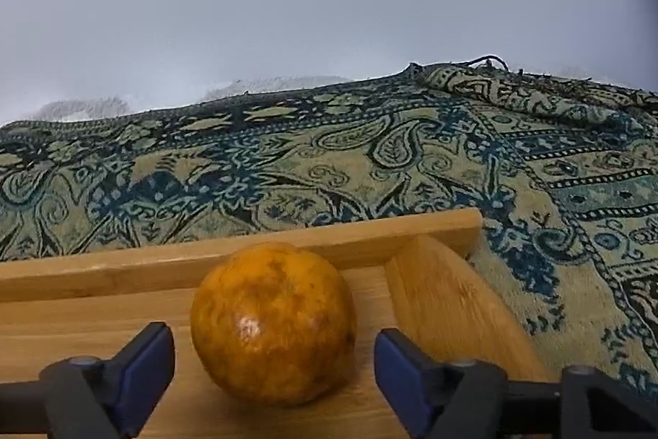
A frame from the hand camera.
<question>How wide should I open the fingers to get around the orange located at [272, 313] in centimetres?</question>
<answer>5.1</answer>
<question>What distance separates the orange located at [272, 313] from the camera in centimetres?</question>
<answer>15.2</answer>
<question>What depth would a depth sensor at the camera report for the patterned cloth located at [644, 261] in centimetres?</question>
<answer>20.9</answer>
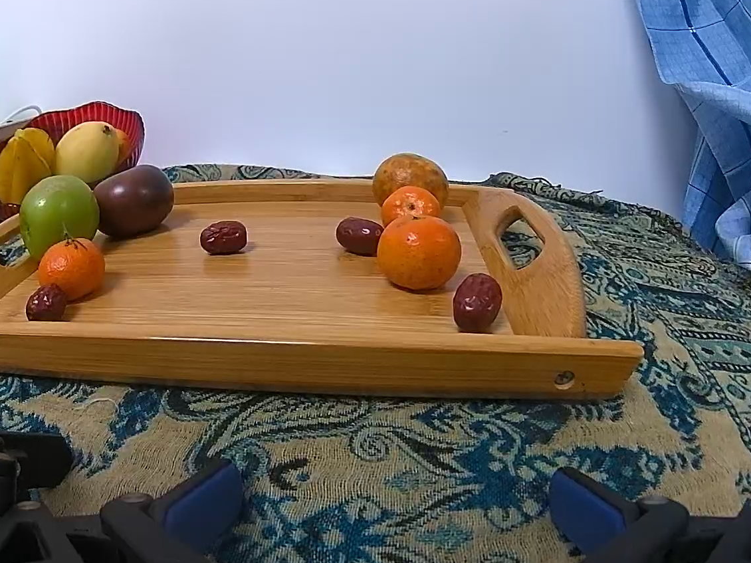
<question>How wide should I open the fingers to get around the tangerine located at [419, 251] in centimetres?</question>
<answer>4.1</answer>
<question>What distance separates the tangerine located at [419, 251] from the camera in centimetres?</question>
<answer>23.2</answer>
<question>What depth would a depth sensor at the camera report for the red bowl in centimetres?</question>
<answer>49.4</answer>
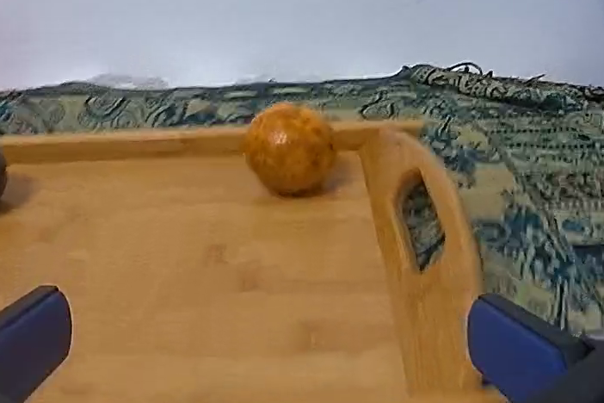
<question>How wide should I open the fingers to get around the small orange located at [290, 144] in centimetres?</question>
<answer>5.2</answer>
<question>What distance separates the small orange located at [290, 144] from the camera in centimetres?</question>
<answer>34.5</answer>
